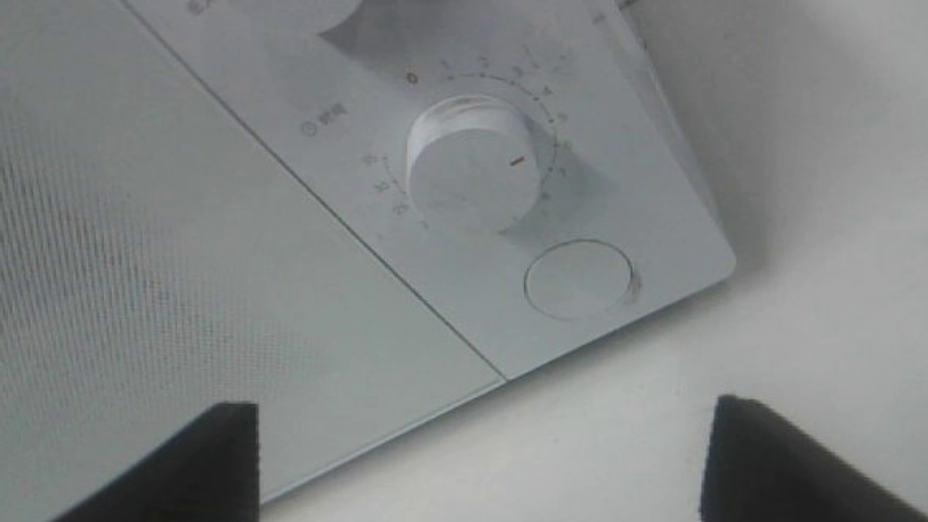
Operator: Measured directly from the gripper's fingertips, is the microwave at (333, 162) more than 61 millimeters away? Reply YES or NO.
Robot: YES.
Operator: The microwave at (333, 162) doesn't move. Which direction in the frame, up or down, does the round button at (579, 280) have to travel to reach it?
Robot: Up.
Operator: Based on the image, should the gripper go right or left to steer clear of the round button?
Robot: Left.
